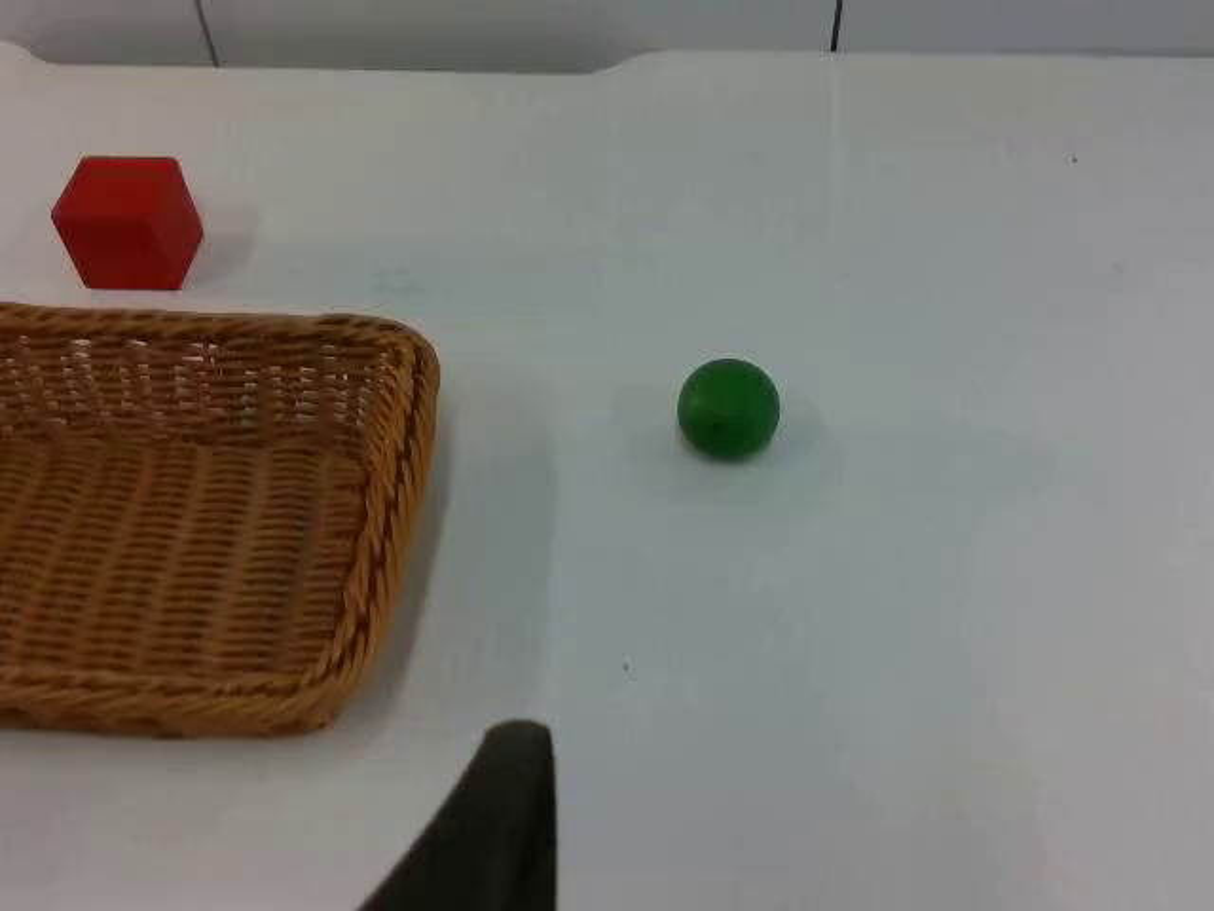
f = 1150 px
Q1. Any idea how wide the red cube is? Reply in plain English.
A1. The red cube is roughly 70 mm across.

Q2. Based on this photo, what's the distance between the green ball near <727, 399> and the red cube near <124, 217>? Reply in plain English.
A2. The actual distance between the green ball near <727, 399> and the red cube near <124, 217> is close to 304 mm.

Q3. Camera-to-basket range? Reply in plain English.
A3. The photo places the basket at a depth of 496 mm.

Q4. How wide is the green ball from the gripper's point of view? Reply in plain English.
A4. The width across the green ball works out to 43 mm.

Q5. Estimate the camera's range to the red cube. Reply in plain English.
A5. Measured from the camera, the red cube is 558 mm away.

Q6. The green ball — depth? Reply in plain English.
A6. In this image, the depth of the green ball is roughly 490 mm.

